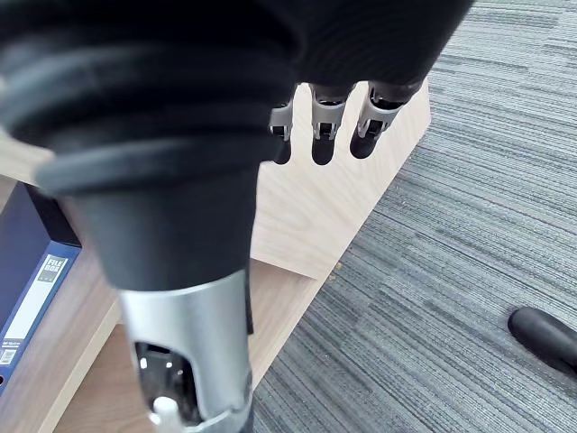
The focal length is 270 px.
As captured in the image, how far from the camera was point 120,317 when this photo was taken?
12.18 inches

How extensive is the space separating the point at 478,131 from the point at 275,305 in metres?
0.592

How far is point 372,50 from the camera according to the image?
2.73 inches

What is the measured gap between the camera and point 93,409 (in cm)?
45.4

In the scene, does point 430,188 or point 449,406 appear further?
point 430,188

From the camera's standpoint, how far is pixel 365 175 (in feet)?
1.691

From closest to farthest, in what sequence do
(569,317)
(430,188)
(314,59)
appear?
(314,59)
(569,317)
(430,188)

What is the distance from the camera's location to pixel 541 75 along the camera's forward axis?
21.15 inches

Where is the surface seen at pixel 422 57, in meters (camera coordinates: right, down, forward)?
(0.040, -0.047, 0.075)

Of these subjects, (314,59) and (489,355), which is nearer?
(314,59)

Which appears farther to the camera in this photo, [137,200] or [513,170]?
[513,170]

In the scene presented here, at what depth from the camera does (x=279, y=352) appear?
26.21 inches

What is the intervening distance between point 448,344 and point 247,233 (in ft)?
1.935

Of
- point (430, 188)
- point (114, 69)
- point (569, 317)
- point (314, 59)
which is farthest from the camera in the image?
point (430, 188)

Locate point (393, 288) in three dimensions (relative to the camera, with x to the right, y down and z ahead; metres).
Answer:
(0.243, 0.132, 0.580)

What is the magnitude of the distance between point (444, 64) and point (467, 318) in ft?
1.951

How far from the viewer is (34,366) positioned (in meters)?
0.342

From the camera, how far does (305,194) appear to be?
0.394m

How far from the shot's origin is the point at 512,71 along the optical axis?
1.868ft

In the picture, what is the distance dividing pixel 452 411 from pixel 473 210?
37.7 cm

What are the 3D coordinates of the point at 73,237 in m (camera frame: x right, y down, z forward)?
(-0.273, 0.014, 0.357)

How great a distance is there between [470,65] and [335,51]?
775mm

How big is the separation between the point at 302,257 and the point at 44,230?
0.373 meters
